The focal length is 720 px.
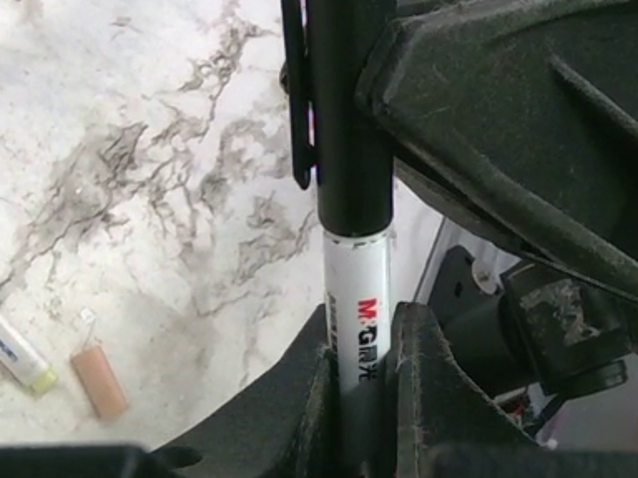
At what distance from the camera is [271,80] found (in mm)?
499

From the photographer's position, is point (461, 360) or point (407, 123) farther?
point (461, 360)

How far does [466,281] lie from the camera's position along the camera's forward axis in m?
0.540

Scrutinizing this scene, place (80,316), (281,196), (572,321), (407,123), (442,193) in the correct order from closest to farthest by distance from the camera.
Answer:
(407,123) < (442,193) < (80,316) < (572,321) < (281,196)

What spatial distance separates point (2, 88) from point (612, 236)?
316mm

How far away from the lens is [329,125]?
0.097 metres

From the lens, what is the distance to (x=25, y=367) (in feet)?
0.998

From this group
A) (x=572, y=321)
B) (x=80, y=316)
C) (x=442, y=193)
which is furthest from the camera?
(x=572, y=321)

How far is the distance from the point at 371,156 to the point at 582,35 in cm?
4.4

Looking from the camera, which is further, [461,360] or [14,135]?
[461,360]

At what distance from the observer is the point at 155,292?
368 millimetres

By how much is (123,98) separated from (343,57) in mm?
337

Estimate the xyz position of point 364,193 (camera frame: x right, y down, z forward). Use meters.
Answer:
(0.007, -0.006, 0.099)

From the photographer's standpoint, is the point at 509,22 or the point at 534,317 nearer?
the point at 509,22

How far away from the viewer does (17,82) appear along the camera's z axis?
14.39 inches

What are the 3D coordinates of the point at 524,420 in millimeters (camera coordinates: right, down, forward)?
(152, 135, 520)

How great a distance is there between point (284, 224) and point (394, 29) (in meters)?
0.359

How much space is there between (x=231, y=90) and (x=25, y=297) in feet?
0.652

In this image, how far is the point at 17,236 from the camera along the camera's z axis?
0.334 metres

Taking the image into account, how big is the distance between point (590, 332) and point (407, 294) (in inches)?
5.84

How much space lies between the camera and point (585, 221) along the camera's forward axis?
0.401ft

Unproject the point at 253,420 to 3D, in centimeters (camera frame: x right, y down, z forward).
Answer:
(-0.7, 2.1, 8.7)

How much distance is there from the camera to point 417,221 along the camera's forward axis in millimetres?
551
